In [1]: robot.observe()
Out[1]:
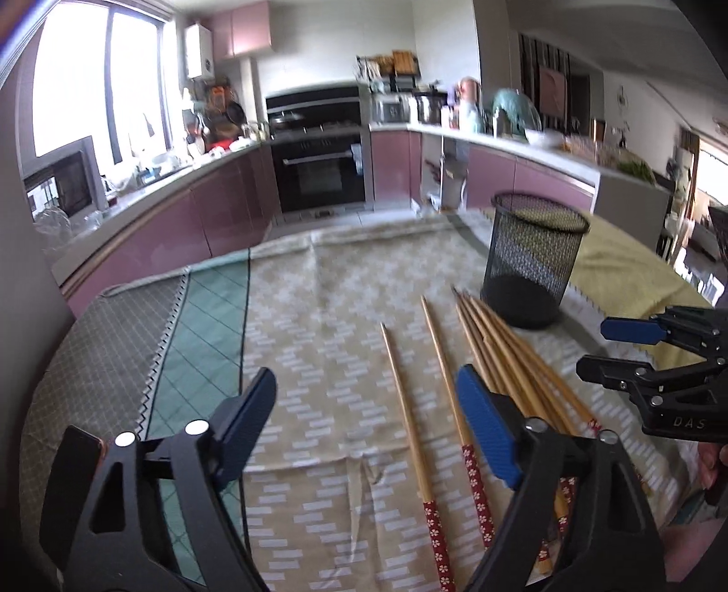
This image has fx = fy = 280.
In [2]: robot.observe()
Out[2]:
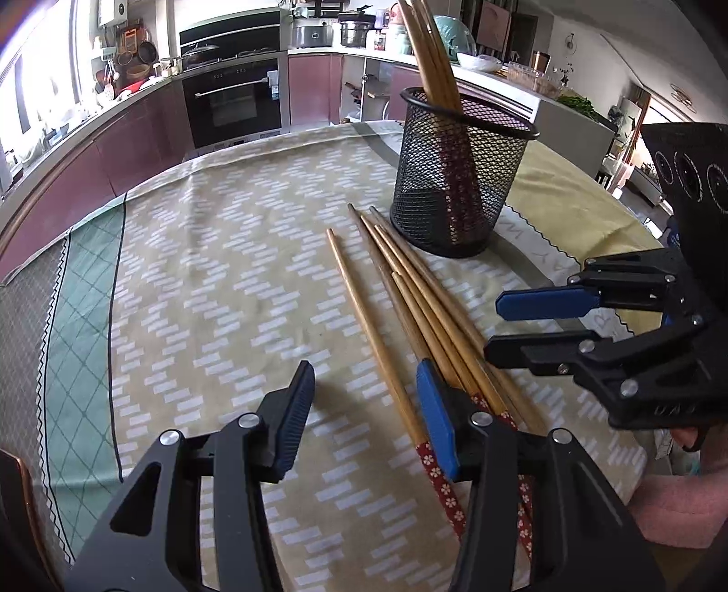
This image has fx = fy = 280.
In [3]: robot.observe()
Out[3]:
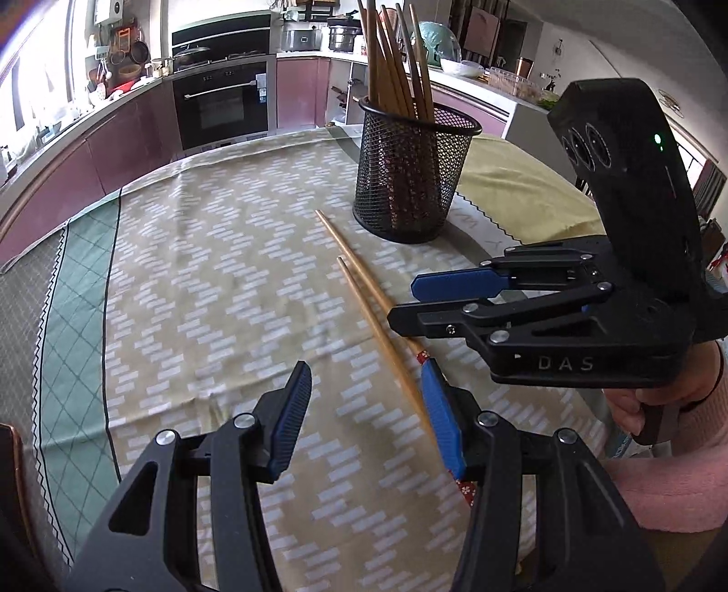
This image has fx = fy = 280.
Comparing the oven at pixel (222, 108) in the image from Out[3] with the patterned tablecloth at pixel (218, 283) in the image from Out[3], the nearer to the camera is the patterned tablecloth.
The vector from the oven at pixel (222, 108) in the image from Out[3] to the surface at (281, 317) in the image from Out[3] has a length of 2.36 m.
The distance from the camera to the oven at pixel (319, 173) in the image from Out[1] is 2.23 m.
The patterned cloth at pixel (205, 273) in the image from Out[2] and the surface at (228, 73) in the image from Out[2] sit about 2.26 m from each other.
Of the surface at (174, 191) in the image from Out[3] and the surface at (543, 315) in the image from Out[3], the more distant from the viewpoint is the surface at (174, 191) in the image from Out[3].
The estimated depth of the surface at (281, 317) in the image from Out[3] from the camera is 0.16 m.
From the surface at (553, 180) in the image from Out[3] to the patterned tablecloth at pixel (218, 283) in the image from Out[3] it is 0.51 m.
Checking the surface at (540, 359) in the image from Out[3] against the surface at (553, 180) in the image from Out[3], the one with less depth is the surface at (540, 359) in the image from Out[3].
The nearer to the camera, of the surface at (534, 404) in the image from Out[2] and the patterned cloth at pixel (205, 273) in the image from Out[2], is the surface at (534, 404) in the image from Out[2].
